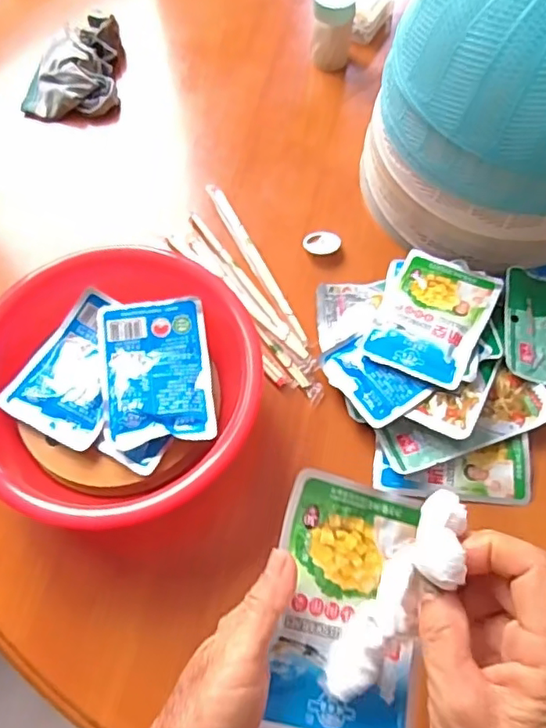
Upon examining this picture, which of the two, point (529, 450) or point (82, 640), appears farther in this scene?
point (529, 450)

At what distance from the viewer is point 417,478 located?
0.486 metres

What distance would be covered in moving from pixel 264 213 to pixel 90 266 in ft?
0.666

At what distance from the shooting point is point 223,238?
0.596 m

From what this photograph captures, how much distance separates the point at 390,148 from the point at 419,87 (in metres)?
0.072

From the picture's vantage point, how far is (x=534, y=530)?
476mm

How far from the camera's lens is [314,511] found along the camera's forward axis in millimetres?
323

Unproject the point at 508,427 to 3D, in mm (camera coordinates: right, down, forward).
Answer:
(198, 53, 495)

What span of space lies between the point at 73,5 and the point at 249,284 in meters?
0.500

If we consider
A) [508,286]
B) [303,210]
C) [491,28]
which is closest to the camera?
[491,28]

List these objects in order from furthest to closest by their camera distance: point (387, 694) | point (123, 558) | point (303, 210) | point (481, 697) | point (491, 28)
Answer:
1. point (303, 210)
2. point (123, 558)
3. point (491, 28)
4. point (387, 694)
5. point (481, 697)

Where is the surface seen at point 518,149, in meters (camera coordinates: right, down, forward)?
(0.184, -0.160, 0.440)

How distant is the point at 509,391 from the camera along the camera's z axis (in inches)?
19.84

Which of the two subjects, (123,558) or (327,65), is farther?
(327,65)

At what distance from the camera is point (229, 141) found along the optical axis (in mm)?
662

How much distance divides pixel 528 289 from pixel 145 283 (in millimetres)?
348

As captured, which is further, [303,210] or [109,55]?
[109,55]

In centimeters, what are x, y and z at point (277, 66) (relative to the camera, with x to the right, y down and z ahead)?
(0.5, -35.8, 70.5)

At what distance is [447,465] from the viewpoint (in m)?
0.491

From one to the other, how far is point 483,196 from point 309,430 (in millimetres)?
246

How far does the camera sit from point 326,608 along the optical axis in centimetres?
30.5

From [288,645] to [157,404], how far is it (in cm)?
22.8

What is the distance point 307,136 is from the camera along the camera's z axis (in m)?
0.656
